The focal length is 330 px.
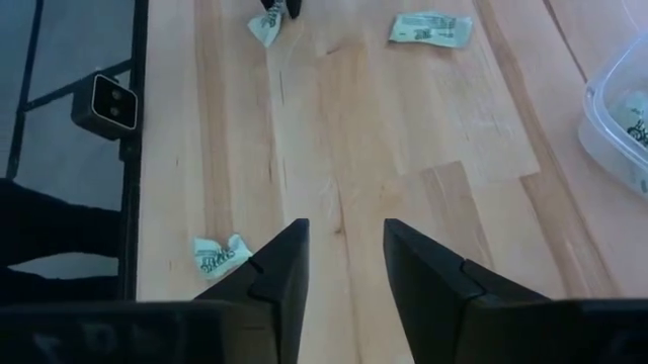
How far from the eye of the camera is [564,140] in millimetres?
208

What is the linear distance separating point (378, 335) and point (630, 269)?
146mm

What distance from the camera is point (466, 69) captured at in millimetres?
242

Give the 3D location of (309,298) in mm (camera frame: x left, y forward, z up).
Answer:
(9, 228, -82)

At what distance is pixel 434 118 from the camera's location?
0.781 ft

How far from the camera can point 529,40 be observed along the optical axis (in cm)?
23.3

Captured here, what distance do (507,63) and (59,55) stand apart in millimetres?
2188

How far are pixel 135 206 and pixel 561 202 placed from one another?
33.4 cm

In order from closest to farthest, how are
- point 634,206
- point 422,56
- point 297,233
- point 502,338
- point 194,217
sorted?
point 502,338
point 297,233
point 634,206
point 422,56
point 194,217

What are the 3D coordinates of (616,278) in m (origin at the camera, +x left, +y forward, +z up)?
(-0.162, 0.180, -0.054)

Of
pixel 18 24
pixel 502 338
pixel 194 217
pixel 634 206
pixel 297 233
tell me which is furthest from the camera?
pixel 18 24

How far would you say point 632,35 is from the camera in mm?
213

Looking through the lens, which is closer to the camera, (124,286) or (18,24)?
(124,286)

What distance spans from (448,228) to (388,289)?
56 mm

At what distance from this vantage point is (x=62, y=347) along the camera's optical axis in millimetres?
34

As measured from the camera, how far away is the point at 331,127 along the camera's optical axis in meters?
0.26

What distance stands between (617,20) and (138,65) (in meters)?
0.42

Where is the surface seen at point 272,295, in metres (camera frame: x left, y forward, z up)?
(0.009, 0.060, -0.021)

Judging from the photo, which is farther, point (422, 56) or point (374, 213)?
point (422, 56)

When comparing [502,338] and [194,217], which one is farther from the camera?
[194,217]

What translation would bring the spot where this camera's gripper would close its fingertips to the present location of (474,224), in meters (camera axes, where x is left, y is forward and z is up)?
(-0.087, 0.101, -0.010)

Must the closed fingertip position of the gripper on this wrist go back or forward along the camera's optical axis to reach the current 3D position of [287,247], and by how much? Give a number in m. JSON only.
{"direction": "back", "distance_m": 0.026}

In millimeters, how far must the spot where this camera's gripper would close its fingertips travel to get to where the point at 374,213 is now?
126

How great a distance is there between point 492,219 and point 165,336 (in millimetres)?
214

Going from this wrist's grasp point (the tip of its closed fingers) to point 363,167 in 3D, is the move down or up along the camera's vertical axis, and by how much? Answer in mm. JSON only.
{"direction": "up", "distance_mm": 28}

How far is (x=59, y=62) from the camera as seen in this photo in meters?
1.69

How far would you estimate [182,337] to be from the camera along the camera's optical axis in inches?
1.34
